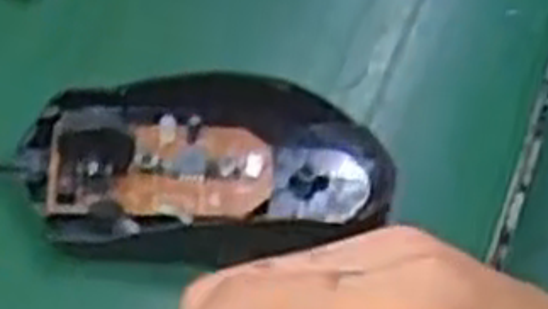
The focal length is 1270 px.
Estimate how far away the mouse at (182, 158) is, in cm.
39.3
